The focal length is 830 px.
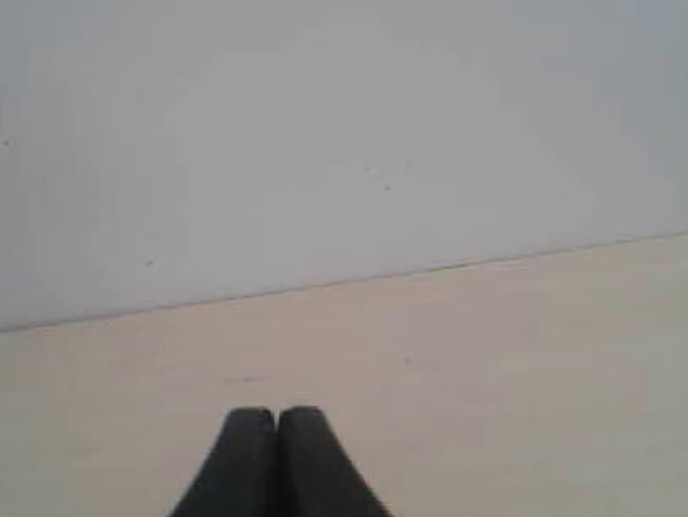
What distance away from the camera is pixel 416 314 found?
676 mm

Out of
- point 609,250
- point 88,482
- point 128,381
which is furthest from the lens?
point 609,250

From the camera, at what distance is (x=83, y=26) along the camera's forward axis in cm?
60.6

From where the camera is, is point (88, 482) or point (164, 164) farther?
point (164, 164)

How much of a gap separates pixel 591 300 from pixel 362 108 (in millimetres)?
233

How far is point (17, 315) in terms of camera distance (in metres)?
0.715

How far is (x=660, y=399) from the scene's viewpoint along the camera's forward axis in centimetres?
54.0

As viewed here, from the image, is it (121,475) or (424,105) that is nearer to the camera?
(121,475)

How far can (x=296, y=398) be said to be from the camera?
57.8 cm

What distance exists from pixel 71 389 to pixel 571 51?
0.464 metres

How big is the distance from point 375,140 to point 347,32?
0.091 m

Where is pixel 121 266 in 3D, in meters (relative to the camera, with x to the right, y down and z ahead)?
(-0.192, 0.007, 0.706)

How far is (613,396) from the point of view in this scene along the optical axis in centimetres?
54.8

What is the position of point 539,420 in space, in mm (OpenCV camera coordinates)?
(120, 100, 532)

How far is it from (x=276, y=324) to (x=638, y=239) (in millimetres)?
325

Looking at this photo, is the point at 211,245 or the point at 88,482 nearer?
the point at 88,482

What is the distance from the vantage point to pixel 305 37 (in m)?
0.632

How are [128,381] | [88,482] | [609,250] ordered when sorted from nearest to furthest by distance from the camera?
[88,482], [128,381], [609,250]

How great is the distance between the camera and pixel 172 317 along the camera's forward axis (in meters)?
0.713

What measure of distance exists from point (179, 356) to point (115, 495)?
0.167m

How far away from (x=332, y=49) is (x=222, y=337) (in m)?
0.244

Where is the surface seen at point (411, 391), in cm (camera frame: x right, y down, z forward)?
(4.5, 9.0, 57.2)

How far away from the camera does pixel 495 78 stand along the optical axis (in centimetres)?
66.6
